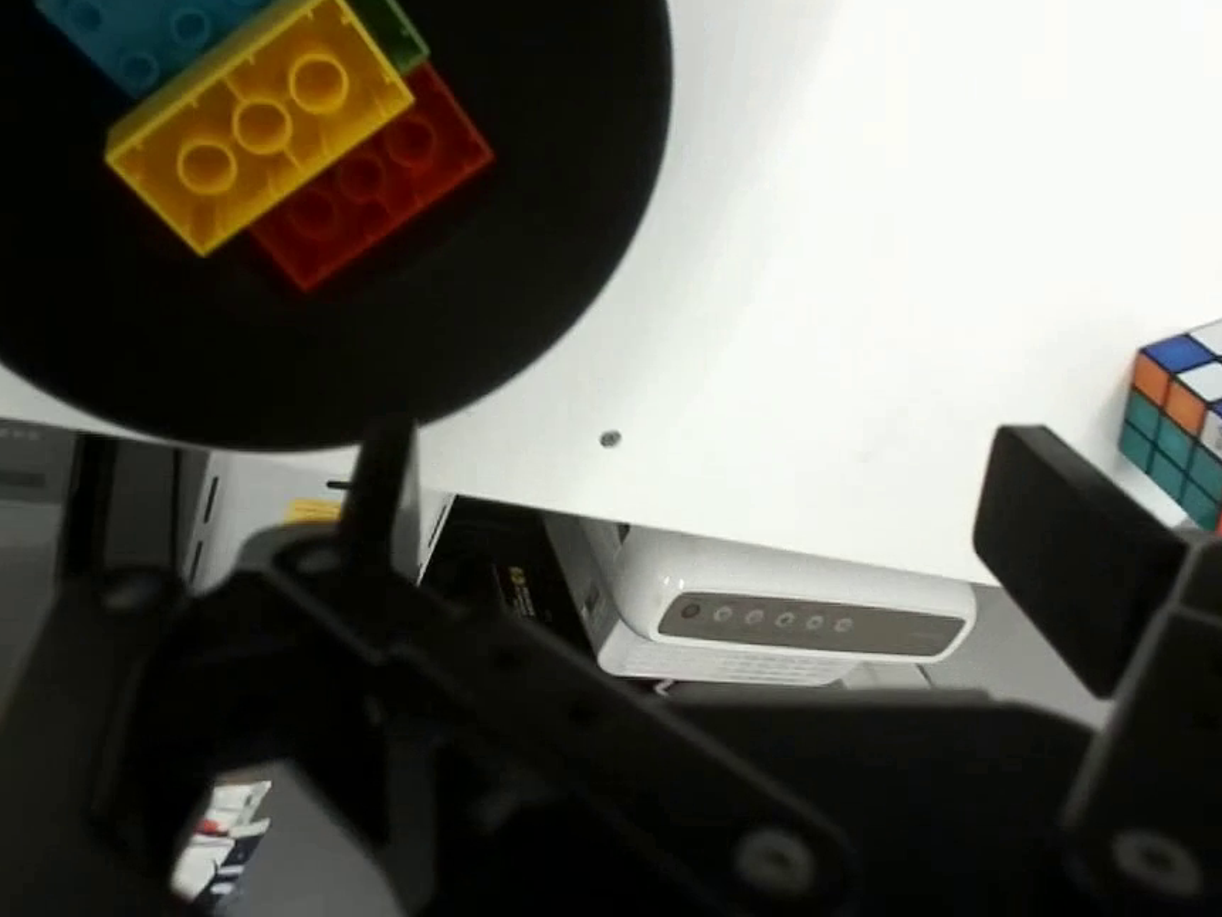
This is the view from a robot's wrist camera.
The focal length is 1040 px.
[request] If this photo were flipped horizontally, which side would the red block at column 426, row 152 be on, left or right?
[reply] Right
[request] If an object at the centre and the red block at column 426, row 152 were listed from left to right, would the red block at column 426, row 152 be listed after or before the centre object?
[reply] Before
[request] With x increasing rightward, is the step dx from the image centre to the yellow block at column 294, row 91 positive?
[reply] No
